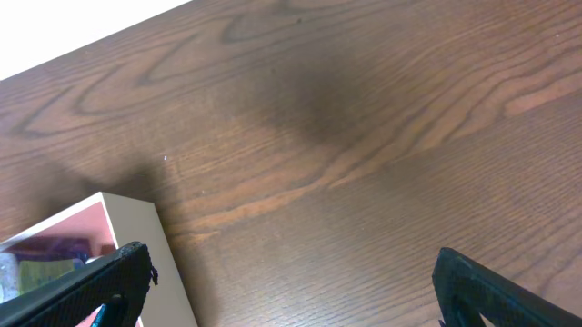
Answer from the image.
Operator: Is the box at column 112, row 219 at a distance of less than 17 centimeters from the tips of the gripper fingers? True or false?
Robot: False.
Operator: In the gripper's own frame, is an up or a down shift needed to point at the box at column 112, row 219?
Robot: Down.
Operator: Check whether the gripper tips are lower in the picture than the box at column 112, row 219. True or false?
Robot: True.
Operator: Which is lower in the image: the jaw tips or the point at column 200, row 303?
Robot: The point at column 200, row 303.
